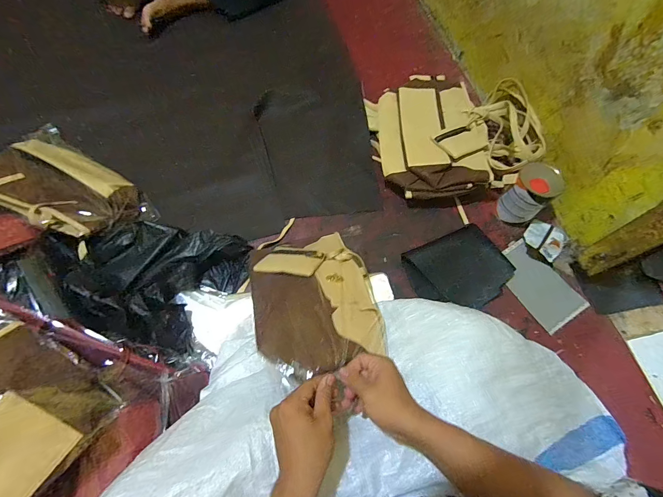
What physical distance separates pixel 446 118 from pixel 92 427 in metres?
1.01

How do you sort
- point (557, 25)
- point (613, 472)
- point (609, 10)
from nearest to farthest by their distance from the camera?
point (613, 472) < point (609, 10) < point (557, 25)

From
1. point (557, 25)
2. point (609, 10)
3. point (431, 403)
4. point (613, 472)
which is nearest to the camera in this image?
point (431, 403)

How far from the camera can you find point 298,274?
2.020 ft

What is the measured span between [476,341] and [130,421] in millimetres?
557

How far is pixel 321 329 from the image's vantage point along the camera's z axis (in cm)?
49.4

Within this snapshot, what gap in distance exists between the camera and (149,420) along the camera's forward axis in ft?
1.81

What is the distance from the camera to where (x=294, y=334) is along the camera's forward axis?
0.48 m

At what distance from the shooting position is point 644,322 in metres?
0.75

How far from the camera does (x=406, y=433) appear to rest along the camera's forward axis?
403 mm

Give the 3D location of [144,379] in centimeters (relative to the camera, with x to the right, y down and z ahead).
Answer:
(-32.7, 23.0, 59.4)

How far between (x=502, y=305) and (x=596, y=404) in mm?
239

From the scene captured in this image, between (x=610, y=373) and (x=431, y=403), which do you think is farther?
(x=610, y=373)

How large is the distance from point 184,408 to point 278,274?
289mm

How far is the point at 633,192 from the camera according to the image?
2.130 ft

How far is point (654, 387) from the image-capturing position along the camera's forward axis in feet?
2.29

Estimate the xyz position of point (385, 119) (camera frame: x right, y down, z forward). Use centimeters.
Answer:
(15.7, -36.8, 91.6)

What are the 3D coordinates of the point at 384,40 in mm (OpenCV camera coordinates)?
(207, -801, 1228)

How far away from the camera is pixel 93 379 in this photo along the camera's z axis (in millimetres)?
500

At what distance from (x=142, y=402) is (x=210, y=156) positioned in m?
0.65

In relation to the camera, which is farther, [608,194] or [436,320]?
[608,194]

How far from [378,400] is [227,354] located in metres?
0.34
